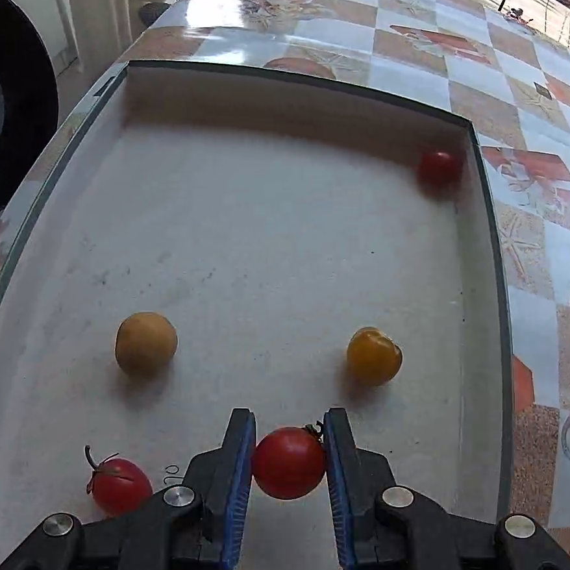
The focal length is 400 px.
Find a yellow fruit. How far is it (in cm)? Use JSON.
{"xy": [373, 356], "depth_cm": 15.0}
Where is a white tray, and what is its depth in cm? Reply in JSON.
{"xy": [260, 237], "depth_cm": 18.7}
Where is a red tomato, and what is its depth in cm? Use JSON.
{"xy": [289, 463], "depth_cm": 10.9}
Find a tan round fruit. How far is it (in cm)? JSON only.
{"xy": [146, 343], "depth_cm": 13.9}
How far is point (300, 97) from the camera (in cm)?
20.6
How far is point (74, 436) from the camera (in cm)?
14.3
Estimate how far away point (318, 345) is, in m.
0.169
